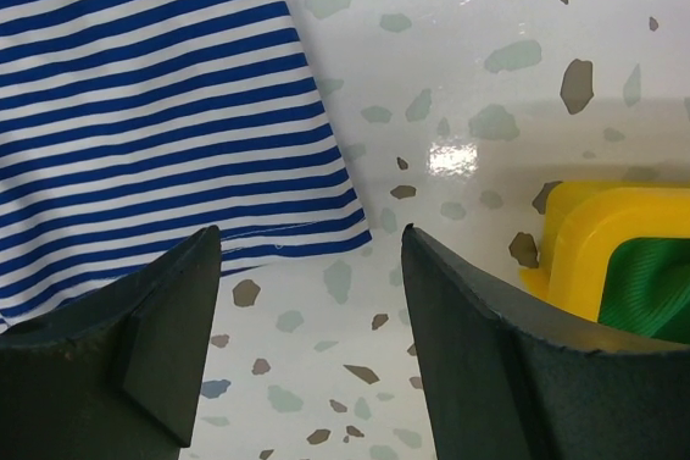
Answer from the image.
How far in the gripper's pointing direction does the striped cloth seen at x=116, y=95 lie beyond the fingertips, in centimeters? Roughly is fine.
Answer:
7 cm.
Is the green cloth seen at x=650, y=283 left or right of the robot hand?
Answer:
Right.
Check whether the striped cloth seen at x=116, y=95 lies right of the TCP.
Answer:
Nope.
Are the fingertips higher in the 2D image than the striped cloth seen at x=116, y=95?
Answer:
Nope.
